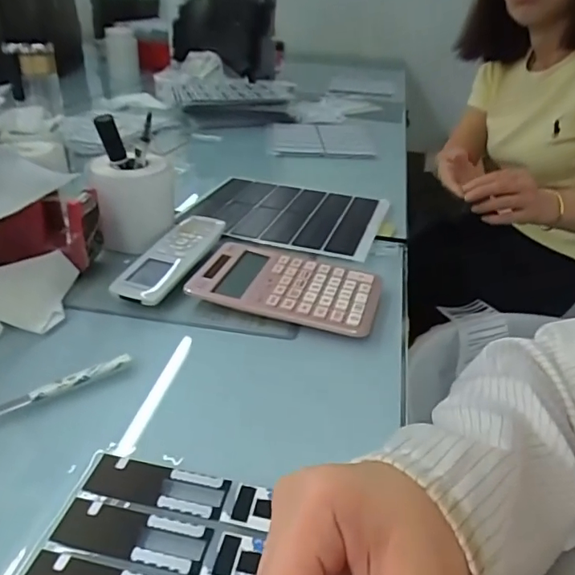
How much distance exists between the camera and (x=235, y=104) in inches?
42.34

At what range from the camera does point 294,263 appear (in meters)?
0.514

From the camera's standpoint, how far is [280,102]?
1109mm

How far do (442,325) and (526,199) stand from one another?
242 mm

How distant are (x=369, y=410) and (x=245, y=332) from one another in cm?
12.9

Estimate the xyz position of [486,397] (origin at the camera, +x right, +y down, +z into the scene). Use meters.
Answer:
(0.124, 0.068, 0.309)

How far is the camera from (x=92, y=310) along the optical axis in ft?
1.514

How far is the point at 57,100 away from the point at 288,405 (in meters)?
0.719

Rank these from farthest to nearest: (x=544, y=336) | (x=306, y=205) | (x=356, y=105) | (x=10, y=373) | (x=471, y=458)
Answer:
1. (x=356, y=105)
2. (x=306, y=205)
3. (x=10, y=373)
4. (x=544, y=336)
5. (x=471, y=458)

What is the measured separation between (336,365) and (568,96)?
671mm

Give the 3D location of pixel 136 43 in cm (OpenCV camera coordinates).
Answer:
(-48.7, -78.4, 159.3)

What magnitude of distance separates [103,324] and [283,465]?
0.204 metres

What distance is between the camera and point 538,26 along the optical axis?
30.78 inches

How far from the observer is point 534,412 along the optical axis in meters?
0.282

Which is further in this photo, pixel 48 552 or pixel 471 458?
pixel 48 552

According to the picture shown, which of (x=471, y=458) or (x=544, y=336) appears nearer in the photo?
(x=471, y=458)

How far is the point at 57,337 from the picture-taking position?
430 millimetres

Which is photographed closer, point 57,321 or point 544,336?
point 544,336

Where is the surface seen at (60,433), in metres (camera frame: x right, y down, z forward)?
(-0.171, 0.110, 0.372)

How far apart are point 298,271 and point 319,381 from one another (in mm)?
125

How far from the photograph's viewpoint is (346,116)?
3.898ft

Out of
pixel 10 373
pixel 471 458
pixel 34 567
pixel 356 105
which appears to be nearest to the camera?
pixel 471 458

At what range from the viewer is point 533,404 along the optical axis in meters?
0.285
